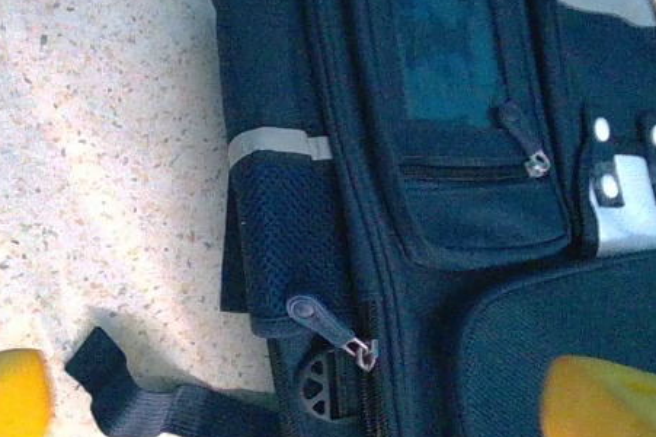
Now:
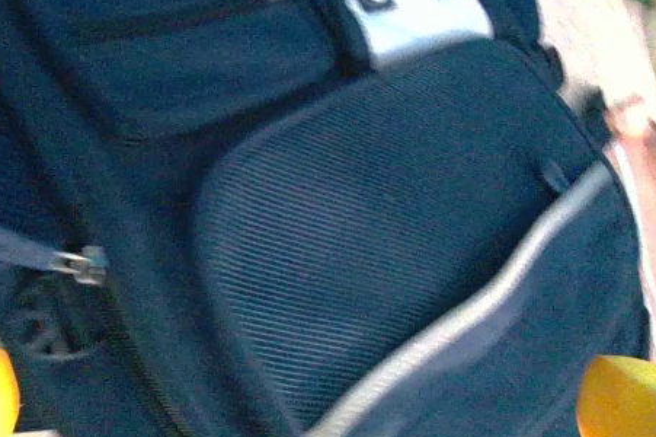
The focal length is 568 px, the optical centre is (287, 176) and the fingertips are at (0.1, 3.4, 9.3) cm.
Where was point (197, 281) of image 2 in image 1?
[448, 398]
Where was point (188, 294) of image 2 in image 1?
[438, 406]
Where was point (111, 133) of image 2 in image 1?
[406, 254]
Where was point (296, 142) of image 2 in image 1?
[534, 304]
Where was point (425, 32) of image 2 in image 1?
[644, 234]
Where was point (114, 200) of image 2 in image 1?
[398, 307]
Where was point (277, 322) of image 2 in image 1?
out of view
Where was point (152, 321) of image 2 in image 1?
[405, 416]
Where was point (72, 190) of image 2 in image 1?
[371, 288]
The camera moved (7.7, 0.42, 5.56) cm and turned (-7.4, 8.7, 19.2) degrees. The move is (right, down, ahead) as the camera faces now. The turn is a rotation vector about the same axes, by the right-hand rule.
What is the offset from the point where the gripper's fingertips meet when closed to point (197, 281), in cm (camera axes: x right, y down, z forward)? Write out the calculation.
In image 1: (448, 398)
Lens distortion: small
Without the rotation = (448, 398) rotated by (7.4, -8.7, -19.2) degrees = (403, 266)
Shift in x = 403 - 197 = 206 px
Pixels from centre = 403 - 287 = 116 px
Depth = (focal length * move right - pixels from centre * move ahead) / shift = (568 * 7.7 - 116 * 5.56) / 206 = (4373.6 - 644.96) / 206 = 3728.64 / 206 = 18.1 cm
Right of the camera = (x - centre x) * depth / focal length = (197 - 287) * 18.1 / 568 = -2.9 cm
Down from the camera = (y - centre y) * depth / focal length = (281 - 176) * 18.1 / 568 = 3.3 cm
Offset = (right, down, depth) - fingertips = (-2.9, 3.3, 18.1) - (0.1, 3.4, 9.3) = (-3.0, -0.1, 8.8) cm
Between the fingers? no
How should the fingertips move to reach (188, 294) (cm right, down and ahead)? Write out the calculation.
In image 1: (438, 406)
Lens distortion: small
Without the rotation = (438, 406) rotated by (7.4, -8.7, -19.2) degrees = (396, 276)
Shift in x = 396 - 188 = 208 px
Pixels from centre = 396 - 287 = 109 px
Depth = (focal length * move right - pixels from centre * move ahead) / shift = (568 * 7.7 - 109 * 5.56) / 208 = (4373.6 - 606.04) / 208 = 3767.56 / 208 = 18.1 cm
Right of the camera = (x - centre x) * depth / focal length = (188 - 287) * 18.1 / 568 = -3.2 cm
Down from the camera = (y - centre y) * depth / focal length = (294 - 176) * 18.1 / 568 = 3.8 cm
Offset = (right, down, depth) - fingertips = (-3.2, 3.8, 18.1) - (0.1, 3.4, 9.3) = (-3.3, 0.4, 8.8) cm
Between the fingers? no
